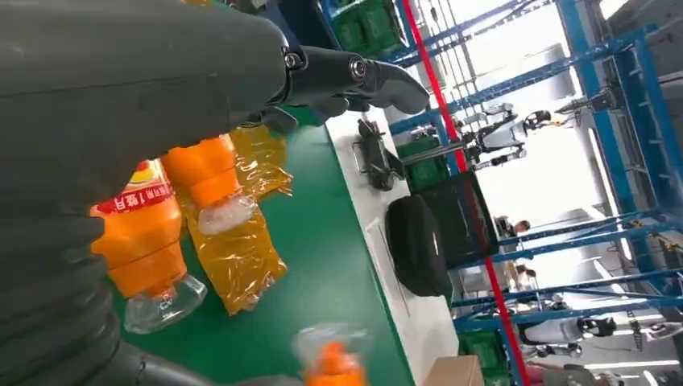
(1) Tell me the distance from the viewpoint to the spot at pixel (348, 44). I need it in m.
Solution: From the viewpoint of this photo, the spot at pixel (348, 44) is 2.34 meters away.
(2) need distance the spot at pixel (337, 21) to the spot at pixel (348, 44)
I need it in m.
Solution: The vector from the spot at pixel (337, 21) to the spot at pixel (348, 44) has a length of 0.16 meters.
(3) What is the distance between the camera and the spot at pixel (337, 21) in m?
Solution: Seen from the camera, the spot at pixel (337, 21) lies at a depth of 2.30 meters.
